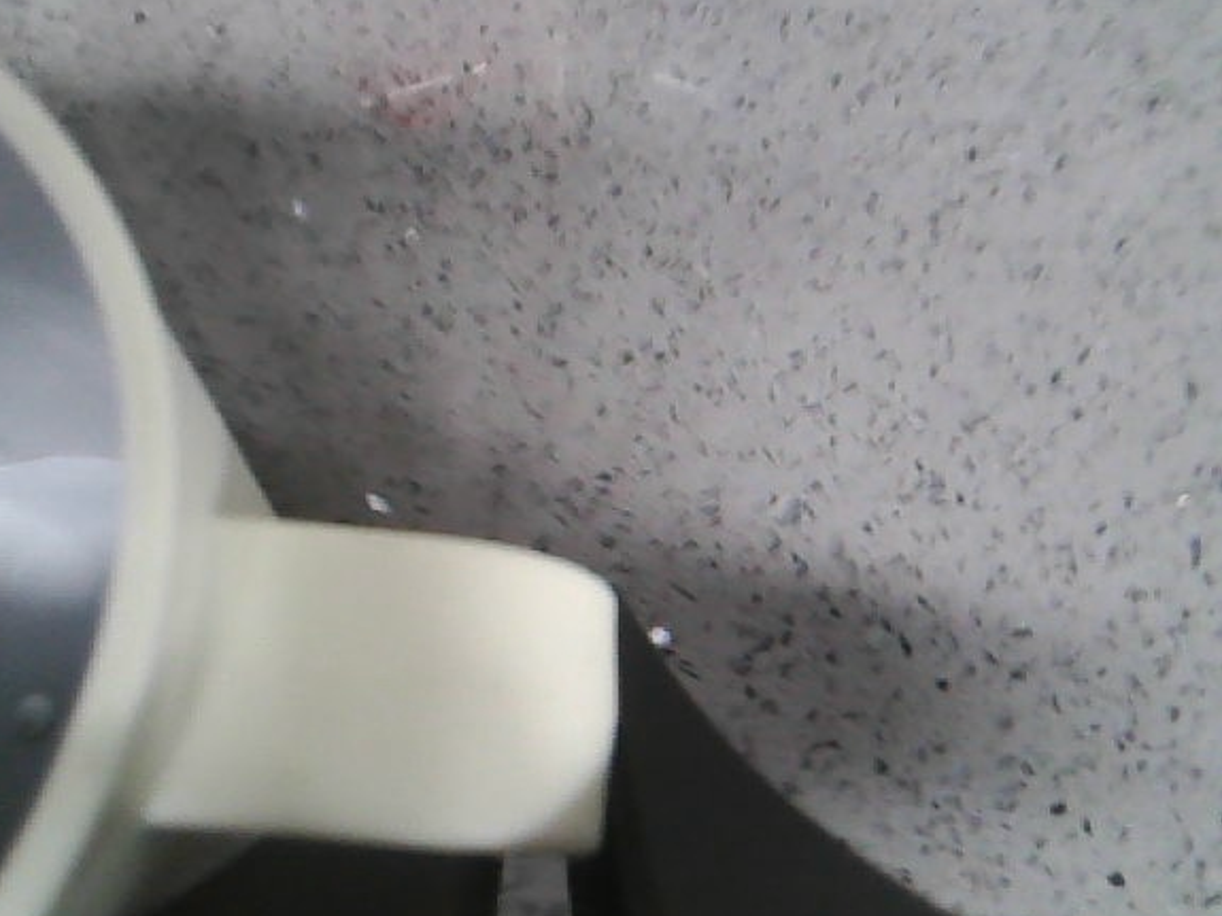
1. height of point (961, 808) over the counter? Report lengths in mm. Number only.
0
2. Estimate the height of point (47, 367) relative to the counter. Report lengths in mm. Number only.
46
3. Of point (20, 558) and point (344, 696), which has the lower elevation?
point (20, 558)
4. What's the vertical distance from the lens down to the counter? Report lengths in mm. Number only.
157
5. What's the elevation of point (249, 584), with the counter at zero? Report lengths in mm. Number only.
88
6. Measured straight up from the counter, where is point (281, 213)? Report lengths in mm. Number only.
0
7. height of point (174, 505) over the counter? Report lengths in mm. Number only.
96
